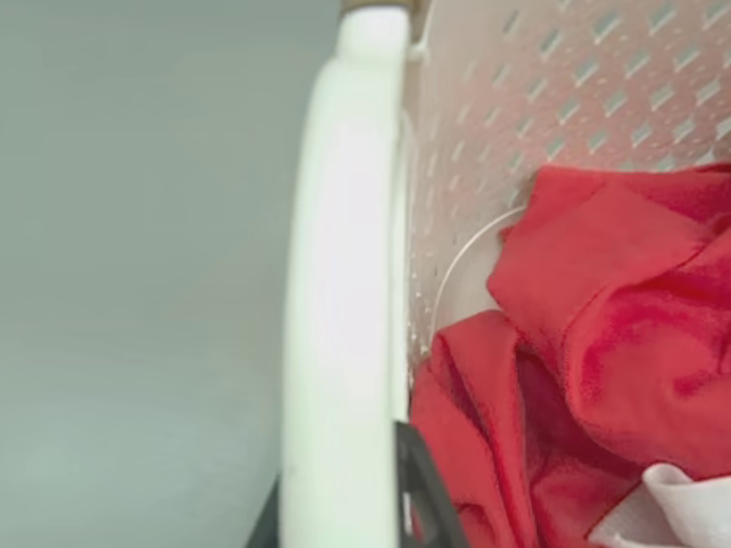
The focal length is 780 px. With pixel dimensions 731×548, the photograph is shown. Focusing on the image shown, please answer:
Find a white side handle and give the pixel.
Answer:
[340, 290]

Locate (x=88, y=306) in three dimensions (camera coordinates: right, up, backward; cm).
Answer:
(-13.3, -1.6, -37.5)

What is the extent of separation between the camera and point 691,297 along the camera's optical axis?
178 millimetres

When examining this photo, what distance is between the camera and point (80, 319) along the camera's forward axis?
0.372 meters

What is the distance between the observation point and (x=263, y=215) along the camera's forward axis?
397mm

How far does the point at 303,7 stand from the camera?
0.439 m

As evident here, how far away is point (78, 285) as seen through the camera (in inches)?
14.86

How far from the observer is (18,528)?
1.082 feet

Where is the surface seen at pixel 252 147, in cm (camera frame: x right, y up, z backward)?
(-5.7, 6.2, -40.9)

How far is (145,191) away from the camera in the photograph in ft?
1.305

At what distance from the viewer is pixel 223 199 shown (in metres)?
0.400

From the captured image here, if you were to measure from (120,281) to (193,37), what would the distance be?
13.5cm

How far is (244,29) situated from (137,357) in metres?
0.182

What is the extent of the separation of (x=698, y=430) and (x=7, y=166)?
1.146 feet
